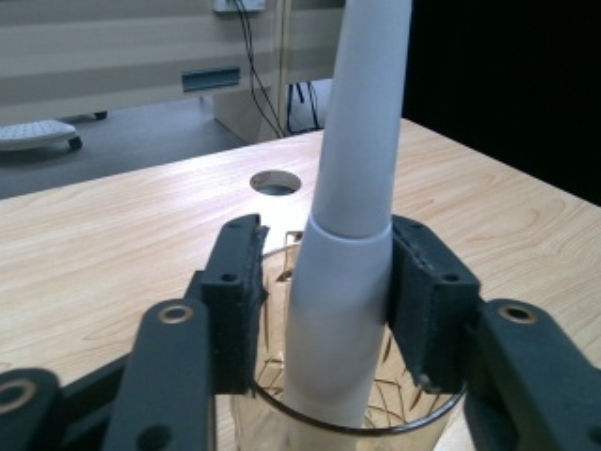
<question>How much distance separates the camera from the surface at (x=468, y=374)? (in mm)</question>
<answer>75 mm.</answer>
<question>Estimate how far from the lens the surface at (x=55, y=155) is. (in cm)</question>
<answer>150.7 cm.</answer>
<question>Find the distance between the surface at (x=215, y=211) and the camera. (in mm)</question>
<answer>346 mm.</answer>
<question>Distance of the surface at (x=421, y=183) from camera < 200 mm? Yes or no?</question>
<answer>No.</answer>
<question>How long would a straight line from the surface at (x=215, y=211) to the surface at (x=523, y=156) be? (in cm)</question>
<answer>104.8 cm.</answer>
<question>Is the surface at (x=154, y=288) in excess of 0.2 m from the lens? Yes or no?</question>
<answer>Yes.</answer>
